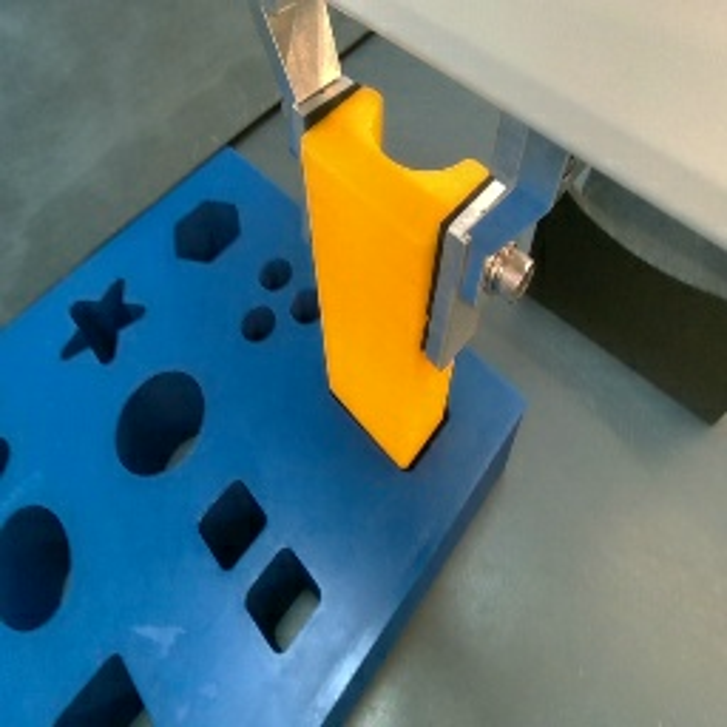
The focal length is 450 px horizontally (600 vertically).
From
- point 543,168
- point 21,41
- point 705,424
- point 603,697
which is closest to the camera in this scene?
point 543,168

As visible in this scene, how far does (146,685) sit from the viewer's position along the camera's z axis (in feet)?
0.52

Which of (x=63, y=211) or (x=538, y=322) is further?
(x=63, y=211)

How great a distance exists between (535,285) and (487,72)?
225 mm

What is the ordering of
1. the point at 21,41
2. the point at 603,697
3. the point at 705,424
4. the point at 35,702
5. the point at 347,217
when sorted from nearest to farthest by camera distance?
1. the point at 347,217
2. the point at 35,702
3. the point at 603,697
4. the point at 705,424
5. the point at 21,41

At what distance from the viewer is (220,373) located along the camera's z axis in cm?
21.8

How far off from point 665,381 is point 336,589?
0.20 meters

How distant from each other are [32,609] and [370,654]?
0.513ft

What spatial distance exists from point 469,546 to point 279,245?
0.16 metres

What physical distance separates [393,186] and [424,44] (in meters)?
0.04

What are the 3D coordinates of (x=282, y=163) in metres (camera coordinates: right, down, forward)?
(-0.059, -0.125, 0.365)

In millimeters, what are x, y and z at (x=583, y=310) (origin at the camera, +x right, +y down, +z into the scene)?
(135, -25, 262)

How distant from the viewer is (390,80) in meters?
0.41

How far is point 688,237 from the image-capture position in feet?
0.92

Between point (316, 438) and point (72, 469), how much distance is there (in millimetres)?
112

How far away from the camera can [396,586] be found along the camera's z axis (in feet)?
0.55

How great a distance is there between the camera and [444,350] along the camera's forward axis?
12.7 centimetres

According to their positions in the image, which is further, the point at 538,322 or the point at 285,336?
the point at 538,322

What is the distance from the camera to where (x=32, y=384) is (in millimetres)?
224

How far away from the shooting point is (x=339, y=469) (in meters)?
0.19

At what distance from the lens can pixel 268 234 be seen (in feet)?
0.84

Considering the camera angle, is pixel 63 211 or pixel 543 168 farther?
pixel 63 211

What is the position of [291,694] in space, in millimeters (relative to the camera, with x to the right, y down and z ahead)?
(-22, 86, 155)
